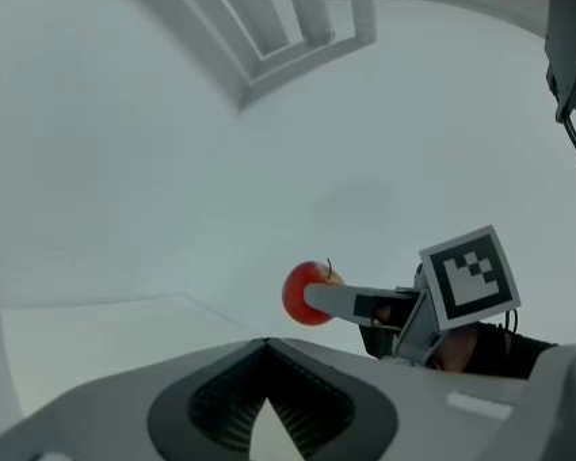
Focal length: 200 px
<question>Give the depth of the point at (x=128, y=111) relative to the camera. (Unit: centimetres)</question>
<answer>39 centimetres</answer>
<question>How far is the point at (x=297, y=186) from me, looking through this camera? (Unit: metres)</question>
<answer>0.68 metres</answer>
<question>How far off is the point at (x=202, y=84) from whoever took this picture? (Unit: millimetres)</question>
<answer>589 millimetres</answer>
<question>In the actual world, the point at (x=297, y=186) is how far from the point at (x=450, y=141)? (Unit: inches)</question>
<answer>21 inches</answer>
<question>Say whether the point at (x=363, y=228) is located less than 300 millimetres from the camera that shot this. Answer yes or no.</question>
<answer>no</answer>
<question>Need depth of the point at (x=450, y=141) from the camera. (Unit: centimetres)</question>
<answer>55 centimetres</answer>
